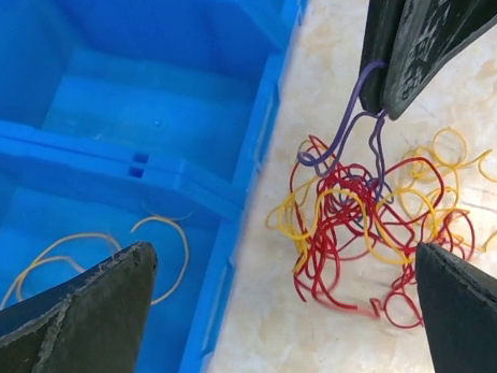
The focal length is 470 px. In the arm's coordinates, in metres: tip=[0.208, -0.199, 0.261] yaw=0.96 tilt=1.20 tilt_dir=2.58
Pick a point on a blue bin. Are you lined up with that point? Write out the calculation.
Blue bin: at (116, 63)
Where the gripper would land, going straight down: (321, 314)
Error right in the image: about -0.198 m
Error up in the image: about 0.245 m
Image right, in the arm's axes = (cos(yaw), sin(yaw)) = (cos(0.96), sin(0.96)) = (0.574, 0.819)
Image up, in the arm's axes = (-sin(yaw), cos(yaw)) = (-0.819, 0.574)
Move = error right * image right + error up * image up = -0.198 * (0.574, 0.819) + 0.245 * (-0.819, 0.574) = (-0.314, -0.022) m
New position = tip + move = (0.208, -0.199) + (-0.314, -0.022) = (-0.106, -0.221) m
Length of the move = sqrt((-0.314)^2 + (-0.022)^2) = 0.315 m
Lined up (within 0.02 m)? 0.315 >= 0.02, so no
